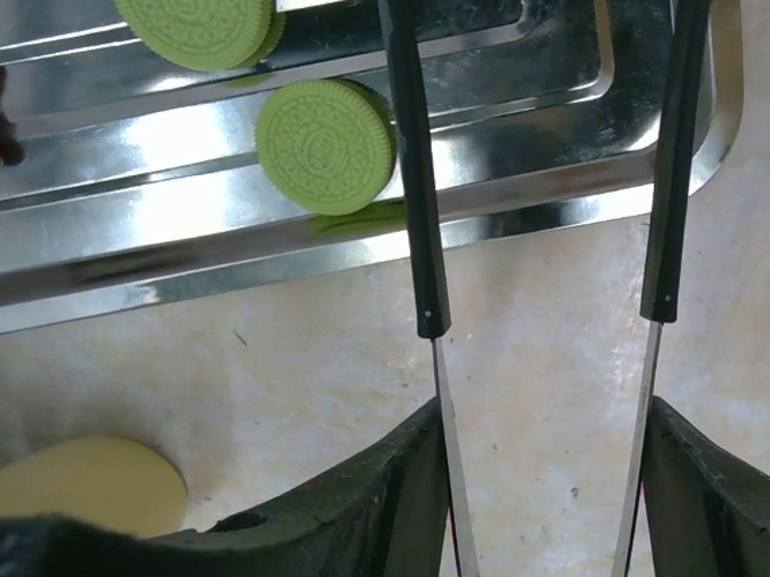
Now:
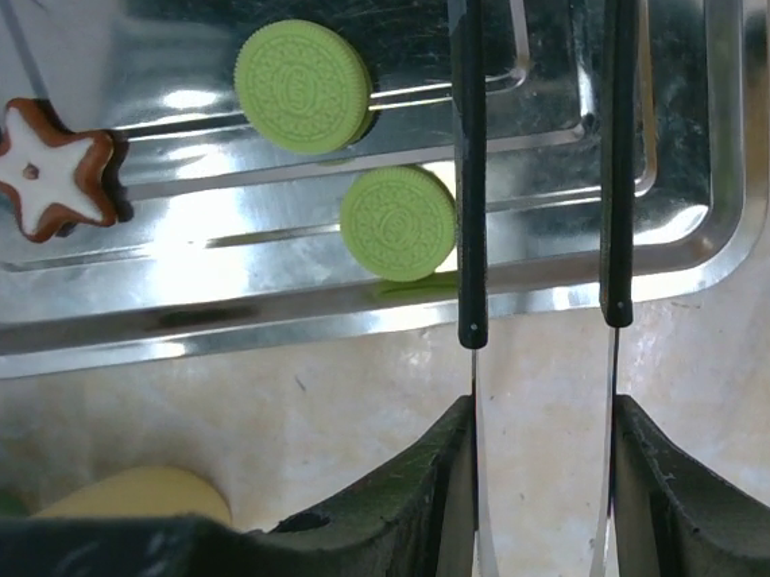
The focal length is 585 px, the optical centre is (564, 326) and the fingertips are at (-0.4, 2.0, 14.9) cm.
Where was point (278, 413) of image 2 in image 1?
[220, 371]
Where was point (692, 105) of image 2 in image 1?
out of view
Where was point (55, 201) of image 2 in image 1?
out of view
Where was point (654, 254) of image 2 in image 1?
[620, 166]
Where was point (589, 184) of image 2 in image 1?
[539, 88]
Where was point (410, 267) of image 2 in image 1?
[343, 197]
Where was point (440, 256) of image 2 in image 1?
[376, 183]
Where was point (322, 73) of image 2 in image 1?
out of view
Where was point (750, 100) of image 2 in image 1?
out of view
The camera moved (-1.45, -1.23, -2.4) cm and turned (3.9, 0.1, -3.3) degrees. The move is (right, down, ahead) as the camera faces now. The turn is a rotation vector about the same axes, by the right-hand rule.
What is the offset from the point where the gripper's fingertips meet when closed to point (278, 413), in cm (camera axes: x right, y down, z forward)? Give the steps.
In image 1: (220, 371)
Lens distortion: small
Without the rotation = (220, 371) rotated by (-3.9, -0.1, 3.3) degrees = (213, 391)
Disparity in x = 213 − 278 = -65 px
Pixels from centre = 213 − 564 = -351 px
Depth = (focal length × move right − pixels from centre × move ahead) ÷ disparity = (585 × (-1.45) − (-351) × (-2.4)) ÷ (-65) = (-848.25 − 842.4) ÷ (-65) = -1690.65 ÷ (-65) = 26.0 cm
Right of the camera = (x − centre x) × depth ÷ focal length = (278 − 564) × 26.0 ÷ 585 = -12.7 cm
Down from the camera = (y − centre y) × depth ÷ focal length = (413 − 326) × 26.0 ÷ 585 = 3.9 cm
From the fingertips = (right, down, depth) − fingertips = (-12.7, 3.9, 26.0) − (-0.4, 2.0, 14.9) = (-12.3, 1.9, 11.1) cm
Is that point where the fingertips would close? no
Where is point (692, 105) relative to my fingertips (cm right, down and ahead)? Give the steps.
In image 1: out of view, so can't triangulate
Estimated depth ≈ 22.0 cm
Right of the camera = (x − centre x) × depth ÷ focal length = (692 − 564) × 22.0 ÷ 585 = 4.8 cm
Down from the camera = (y − centre y) × depth ÷ focal length = (105 − 326) × 22.0 ÷ 585 = -8.3 cm
From the fingertips = (right, down, depth) − fingertips = (4.8, -8.3, 22.0) − (-0.4, 2.0, 14.9) = (5.2, -10.3, 7.1) cm
Is that point where the fingertips would close? no
